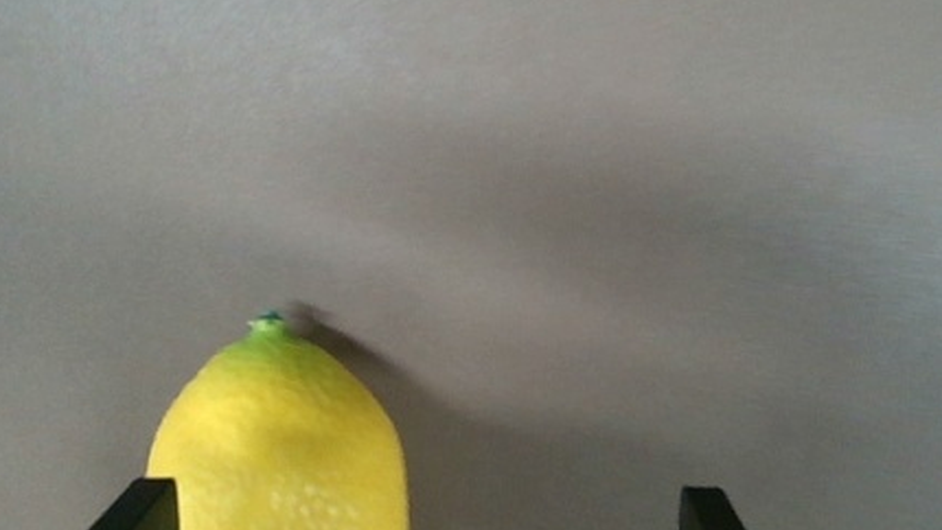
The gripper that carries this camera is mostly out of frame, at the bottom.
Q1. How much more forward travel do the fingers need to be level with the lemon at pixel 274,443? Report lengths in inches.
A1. approx. 0.7in

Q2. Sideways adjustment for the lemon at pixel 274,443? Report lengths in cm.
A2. left: 3.5cm

